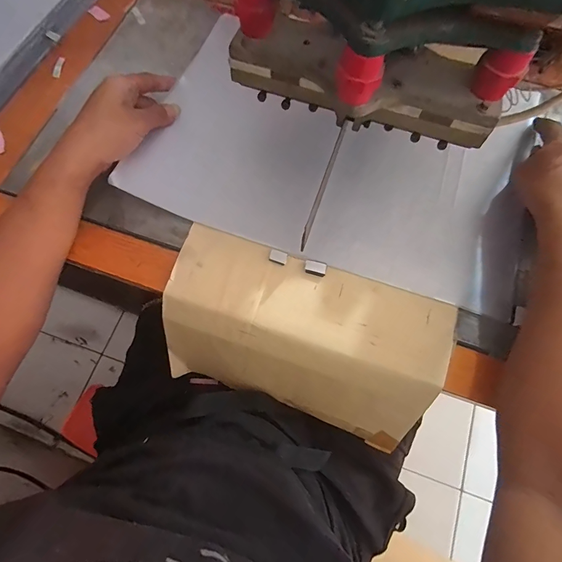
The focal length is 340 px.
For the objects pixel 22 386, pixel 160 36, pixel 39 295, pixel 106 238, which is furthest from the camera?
pixel 22 386

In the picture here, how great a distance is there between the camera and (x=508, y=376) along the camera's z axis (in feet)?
1.03

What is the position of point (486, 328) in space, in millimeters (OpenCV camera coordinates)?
(222, 51, 370)

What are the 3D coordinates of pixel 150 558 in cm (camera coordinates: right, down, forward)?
(-8.8, 18.7, 23.2)

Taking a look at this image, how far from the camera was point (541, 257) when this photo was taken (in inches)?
12.65

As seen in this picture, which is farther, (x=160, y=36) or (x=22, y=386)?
(x=22, y=386)

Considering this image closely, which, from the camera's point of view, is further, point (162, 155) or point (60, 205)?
point (162, 155)

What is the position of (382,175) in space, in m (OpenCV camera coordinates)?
(0.124, -0.128, 0.417)

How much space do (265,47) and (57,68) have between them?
0.34 metres

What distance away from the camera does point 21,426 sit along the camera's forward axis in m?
1.02

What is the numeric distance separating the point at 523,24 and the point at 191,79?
36.7 centimetres

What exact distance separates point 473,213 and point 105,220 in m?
0.43

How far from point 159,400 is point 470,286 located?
41.8 centimetres

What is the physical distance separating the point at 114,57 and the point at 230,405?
1.615ft

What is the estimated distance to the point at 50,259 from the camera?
35.9 centimetres

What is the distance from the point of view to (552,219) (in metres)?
0.32

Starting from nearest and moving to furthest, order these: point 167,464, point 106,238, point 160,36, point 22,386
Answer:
point 167,464 < point 106,238 < point 160,36 < point 22,386

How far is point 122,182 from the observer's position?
0.40 metres

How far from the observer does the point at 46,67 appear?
47.3 centimetres

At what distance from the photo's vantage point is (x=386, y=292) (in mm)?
369

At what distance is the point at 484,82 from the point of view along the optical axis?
0.979ft

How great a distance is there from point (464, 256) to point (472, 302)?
2.07 inches

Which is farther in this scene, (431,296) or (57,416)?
(57,416)
